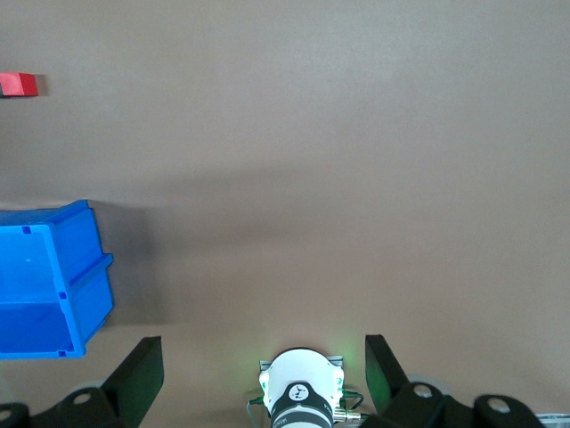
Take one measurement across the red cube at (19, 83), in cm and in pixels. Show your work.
Actual size ≈ 3.7 cm
Edges: (19, 72), (19, 95)
Apparent size = 95 - 72 = 23 px
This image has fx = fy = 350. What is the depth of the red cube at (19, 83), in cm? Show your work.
Distance = focal length * actual size / apparent size = 350 * 3.7 / 23 = 56.3 cm
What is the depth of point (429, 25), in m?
0.555
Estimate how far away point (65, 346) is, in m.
0.605
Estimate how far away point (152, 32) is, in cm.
57.4
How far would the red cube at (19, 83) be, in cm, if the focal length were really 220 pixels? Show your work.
Distance = focal length * actual size / apparent size = 220 * 3.7 / 23 = 35.4 cm
